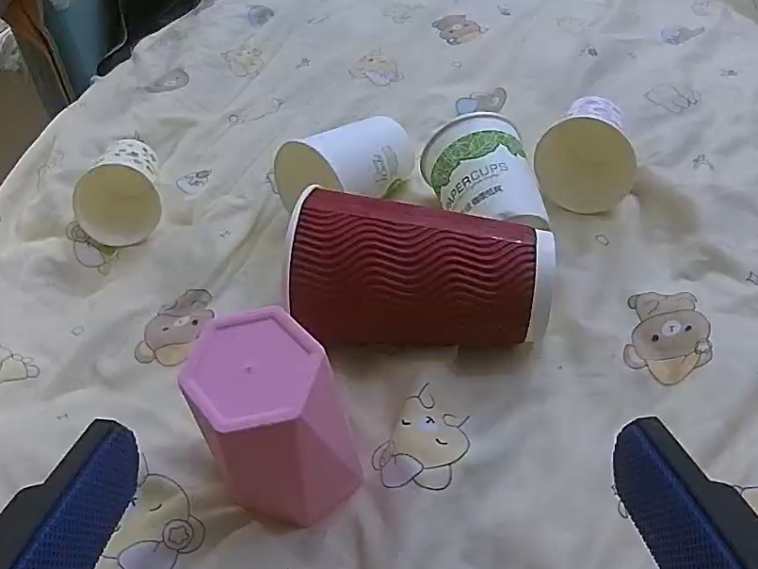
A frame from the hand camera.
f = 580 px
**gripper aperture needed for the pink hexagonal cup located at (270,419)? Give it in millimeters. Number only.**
51

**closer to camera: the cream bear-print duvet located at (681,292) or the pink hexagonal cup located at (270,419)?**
pink hexagonal cup

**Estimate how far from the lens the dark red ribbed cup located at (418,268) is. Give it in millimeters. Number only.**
274

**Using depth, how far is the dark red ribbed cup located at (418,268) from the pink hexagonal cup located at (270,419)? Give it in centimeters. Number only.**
11.6

